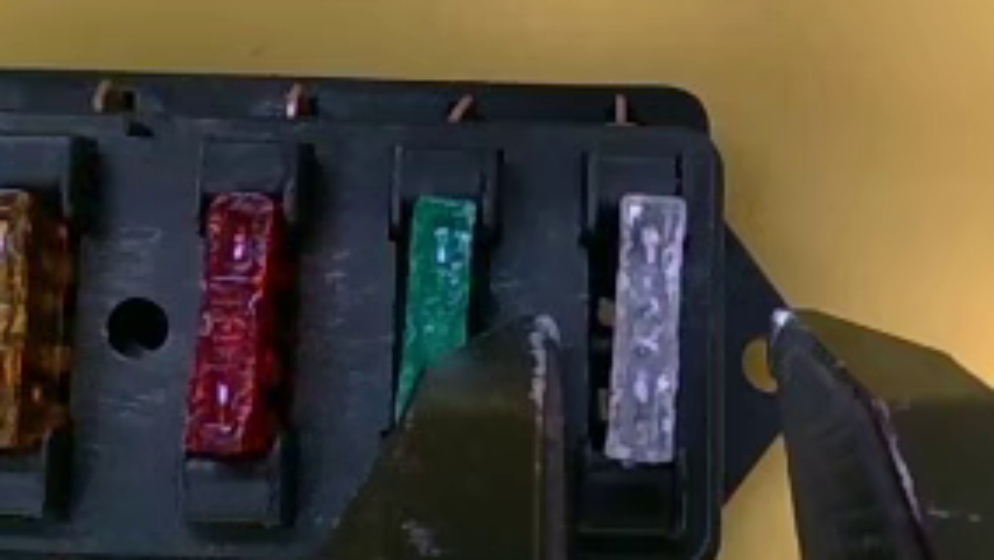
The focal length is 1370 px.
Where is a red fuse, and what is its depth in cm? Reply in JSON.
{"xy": [246, 232], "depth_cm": 11.2}
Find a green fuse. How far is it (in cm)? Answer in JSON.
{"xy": [442, 239], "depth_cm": 11.3}
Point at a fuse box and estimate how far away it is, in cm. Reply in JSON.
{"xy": [61, 351], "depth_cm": 11.4}
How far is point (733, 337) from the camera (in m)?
0.131
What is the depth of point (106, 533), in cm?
11.2
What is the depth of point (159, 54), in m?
0.137
